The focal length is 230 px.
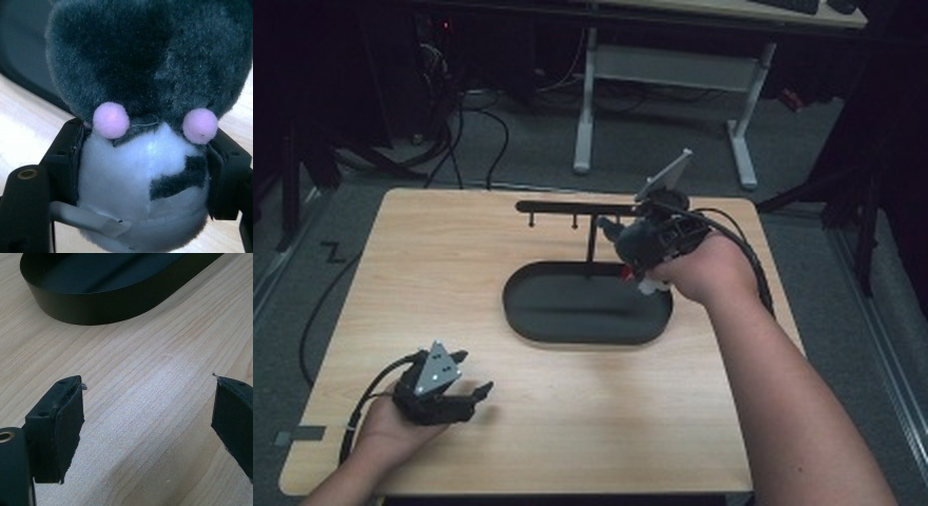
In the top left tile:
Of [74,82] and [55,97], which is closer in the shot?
[74,82]

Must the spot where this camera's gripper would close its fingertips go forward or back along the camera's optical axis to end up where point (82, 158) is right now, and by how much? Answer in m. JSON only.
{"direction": "back", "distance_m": 0.027}

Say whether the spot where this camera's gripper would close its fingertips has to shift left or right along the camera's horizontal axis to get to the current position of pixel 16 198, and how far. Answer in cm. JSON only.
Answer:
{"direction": "left", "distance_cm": 3.4}

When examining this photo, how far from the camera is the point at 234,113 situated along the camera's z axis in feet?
0.963

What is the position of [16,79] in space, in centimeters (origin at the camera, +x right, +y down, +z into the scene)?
(-13.9, -5.9, 28.1)

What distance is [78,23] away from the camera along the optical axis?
0.215ft

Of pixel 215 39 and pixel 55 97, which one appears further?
pixel 55 97

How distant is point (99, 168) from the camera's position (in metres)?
0.079

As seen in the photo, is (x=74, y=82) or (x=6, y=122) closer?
(x=74, y=82)

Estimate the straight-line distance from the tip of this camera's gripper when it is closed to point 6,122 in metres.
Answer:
0.238

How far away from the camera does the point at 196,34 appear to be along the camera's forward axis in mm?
65

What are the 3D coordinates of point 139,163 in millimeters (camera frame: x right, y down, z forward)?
(4, 12, 75)

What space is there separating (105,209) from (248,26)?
0.073m

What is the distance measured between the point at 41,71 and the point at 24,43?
0.133 feet

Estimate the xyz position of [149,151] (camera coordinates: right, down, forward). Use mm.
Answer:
(7, 8, 74)

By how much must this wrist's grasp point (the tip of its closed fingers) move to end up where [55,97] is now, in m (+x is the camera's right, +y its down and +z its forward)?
(-0.095, -0.045, 0.174)

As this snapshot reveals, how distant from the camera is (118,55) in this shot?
0.068m

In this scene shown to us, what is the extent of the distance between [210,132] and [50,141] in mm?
252

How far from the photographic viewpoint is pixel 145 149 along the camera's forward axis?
7.5cm

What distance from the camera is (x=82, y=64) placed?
2.76 inches

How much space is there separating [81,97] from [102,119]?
1.1cm

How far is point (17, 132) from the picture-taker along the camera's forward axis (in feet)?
0.950

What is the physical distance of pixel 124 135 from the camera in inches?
2.99

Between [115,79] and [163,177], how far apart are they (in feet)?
0.115

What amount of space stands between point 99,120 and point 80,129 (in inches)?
1.04
